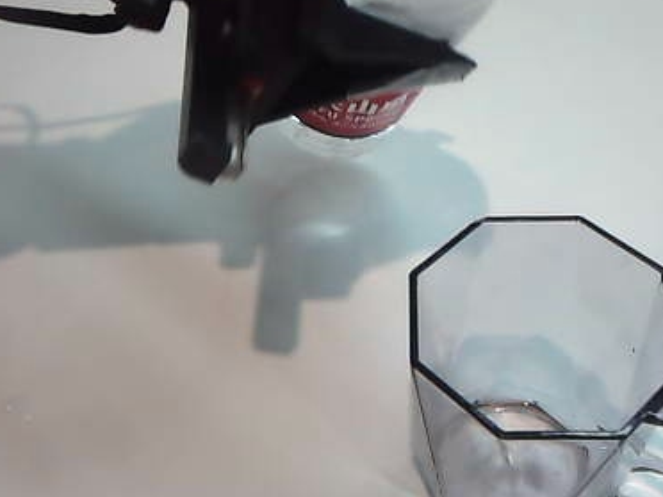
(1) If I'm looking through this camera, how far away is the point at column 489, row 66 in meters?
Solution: Around 0.463 meters
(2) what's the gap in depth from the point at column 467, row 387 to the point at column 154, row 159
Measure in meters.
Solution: Around 0.111 meters
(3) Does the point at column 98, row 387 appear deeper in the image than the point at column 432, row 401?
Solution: Yes
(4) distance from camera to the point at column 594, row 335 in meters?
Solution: Around 0.272 meters
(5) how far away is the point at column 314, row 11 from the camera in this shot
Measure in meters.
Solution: Around 0.226 meters
